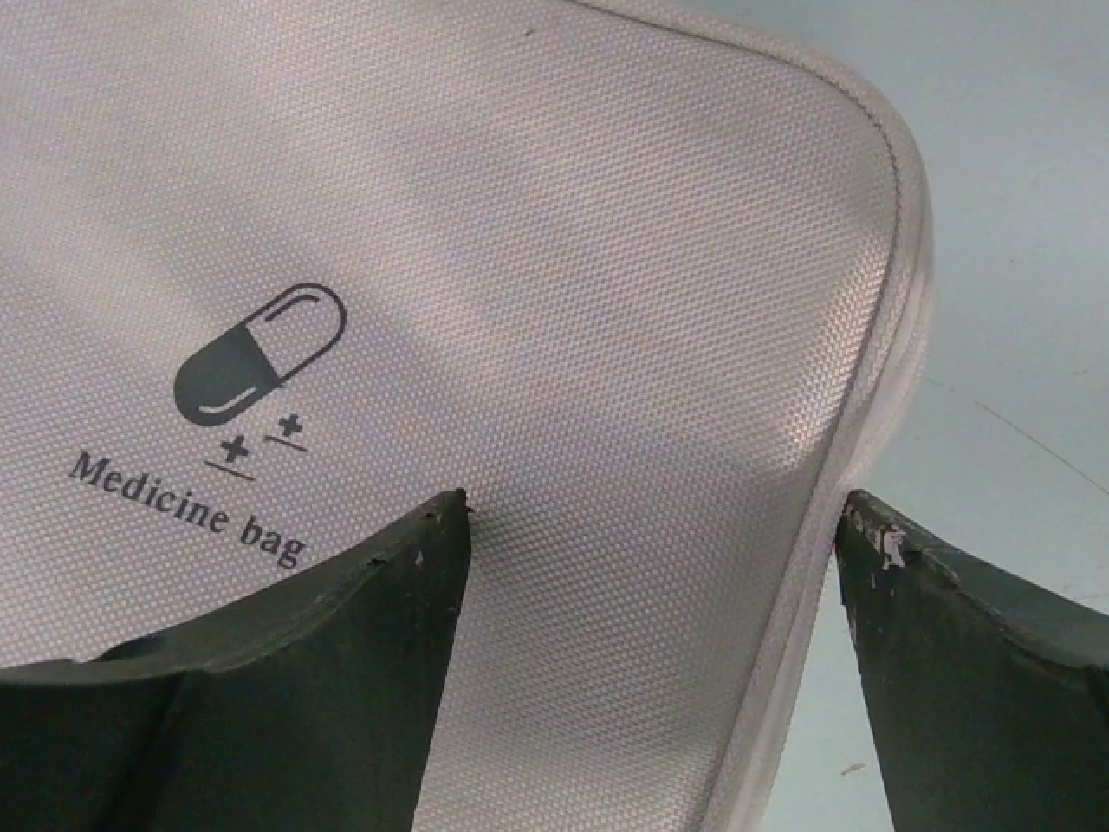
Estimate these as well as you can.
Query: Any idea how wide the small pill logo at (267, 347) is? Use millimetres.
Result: 16 mm
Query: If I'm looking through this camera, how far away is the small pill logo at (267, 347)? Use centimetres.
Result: 15.3 cm
